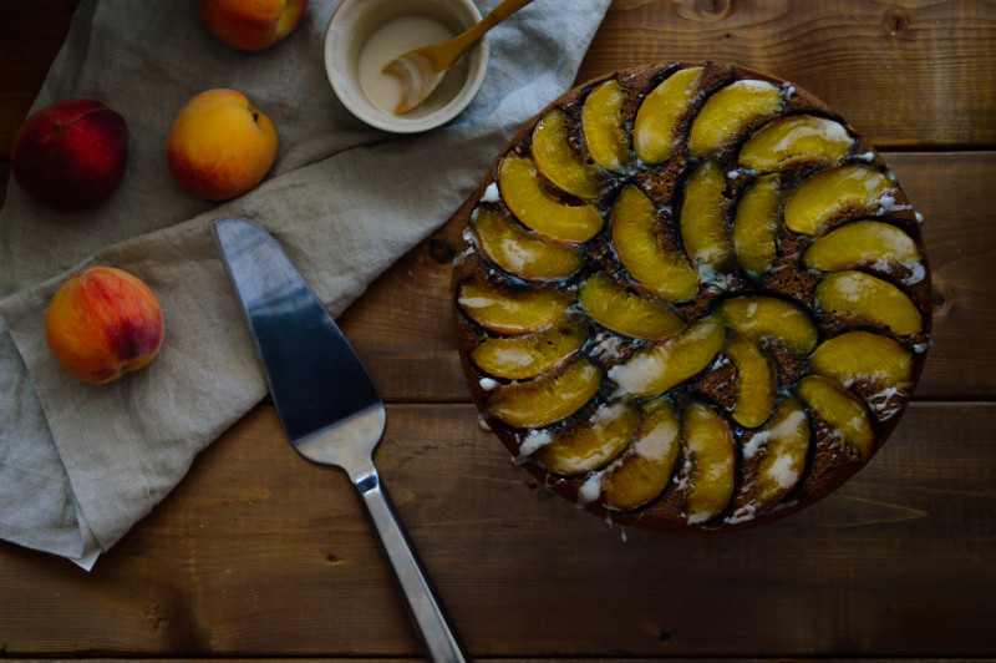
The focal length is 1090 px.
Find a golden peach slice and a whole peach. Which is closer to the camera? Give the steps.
Golden peach slice: pixel (707, 462), depth: about 54.8 cm
Whole peach: pixel (103, 324), depth: about 62.3 cm
Comparison: 54.8 < 62.3
Closer: golden peach slice
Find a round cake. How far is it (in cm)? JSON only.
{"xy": [692, 298], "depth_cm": 55.7}
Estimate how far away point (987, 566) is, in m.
0.673
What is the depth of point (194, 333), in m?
0.677
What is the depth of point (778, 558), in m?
0.679
